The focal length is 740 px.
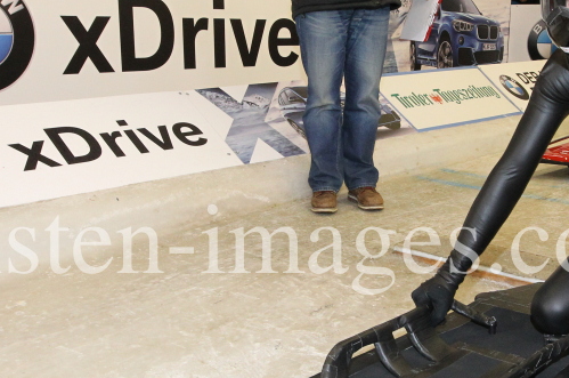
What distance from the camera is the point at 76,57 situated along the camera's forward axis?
4313 millimetres

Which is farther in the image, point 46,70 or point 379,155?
point 379,155

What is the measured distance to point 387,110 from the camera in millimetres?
5688

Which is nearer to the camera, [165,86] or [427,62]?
[165,86]

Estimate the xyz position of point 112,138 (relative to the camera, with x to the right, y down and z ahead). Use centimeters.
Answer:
(-96, -28, 415)

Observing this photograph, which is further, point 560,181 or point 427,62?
point 427,62

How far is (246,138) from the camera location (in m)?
4.71

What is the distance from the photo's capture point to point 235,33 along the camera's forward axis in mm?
5104

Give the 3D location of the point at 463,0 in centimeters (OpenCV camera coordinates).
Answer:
(172, -180, 726)

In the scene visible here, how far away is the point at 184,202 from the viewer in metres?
3.99

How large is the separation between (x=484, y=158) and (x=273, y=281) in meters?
3.27

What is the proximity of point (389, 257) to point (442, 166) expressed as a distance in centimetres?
231

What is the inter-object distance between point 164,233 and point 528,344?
2.11 m

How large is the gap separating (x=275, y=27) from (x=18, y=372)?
3.64 metres

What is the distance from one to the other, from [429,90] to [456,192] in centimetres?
186

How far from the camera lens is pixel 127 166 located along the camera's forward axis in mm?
4033

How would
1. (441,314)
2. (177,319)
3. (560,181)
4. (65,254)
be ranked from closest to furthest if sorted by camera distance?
1. (441,314)
2. (177,319)
3. (65,254)
4. (560,181)

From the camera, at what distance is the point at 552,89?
6.88 ft

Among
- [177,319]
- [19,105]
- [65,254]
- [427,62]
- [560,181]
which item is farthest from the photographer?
[427,62]

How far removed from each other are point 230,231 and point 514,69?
499 centimetres

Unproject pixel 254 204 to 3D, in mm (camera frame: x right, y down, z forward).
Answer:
(-172, 96, 4290)

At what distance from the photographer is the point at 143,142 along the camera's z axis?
4.24 meters

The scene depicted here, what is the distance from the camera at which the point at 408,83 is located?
6169mm
